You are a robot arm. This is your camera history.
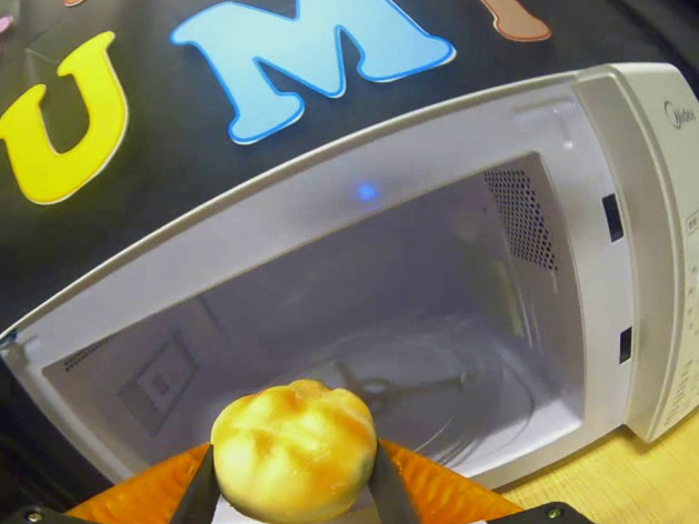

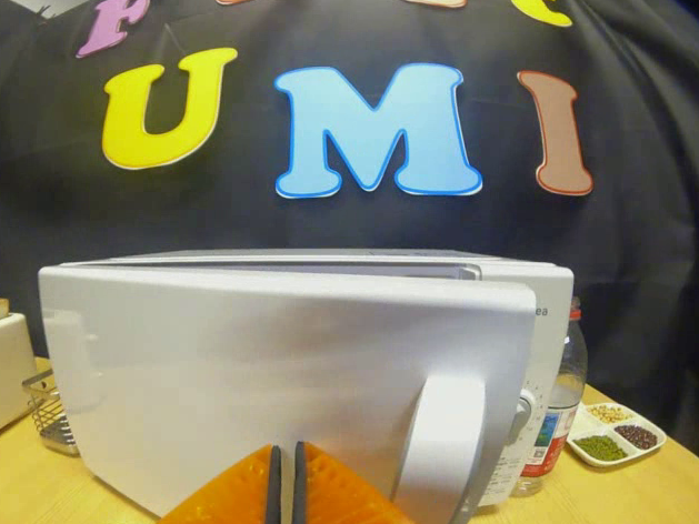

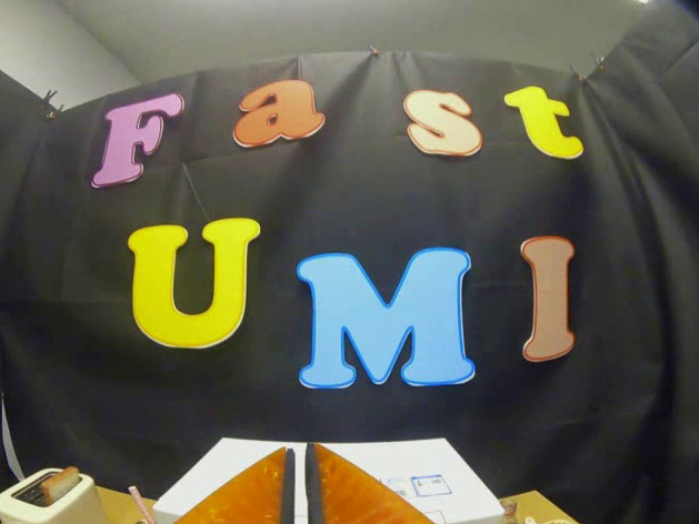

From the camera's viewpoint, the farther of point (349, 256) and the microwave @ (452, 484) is point (349, 256).
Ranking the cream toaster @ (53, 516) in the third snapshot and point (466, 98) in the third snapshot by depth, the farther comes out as point (466, 98) in the third snapshot.
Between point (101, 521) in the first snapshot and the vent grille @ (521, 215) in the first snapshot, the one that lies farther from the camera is the vent grille @ (521, 215) in the first snapshot.
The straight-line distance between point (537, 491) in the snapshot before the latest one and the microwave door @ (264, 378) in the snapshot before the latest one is thirteen inches.
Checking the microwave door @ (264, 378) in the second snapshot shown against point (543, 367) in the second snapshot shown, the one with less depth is the microwave door @ (264, 378) in the second snapshot shown.
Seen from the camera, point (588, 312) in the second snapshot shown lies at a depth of twenty-four inches.
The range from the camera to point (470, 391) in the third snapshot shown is twenty-five inches.
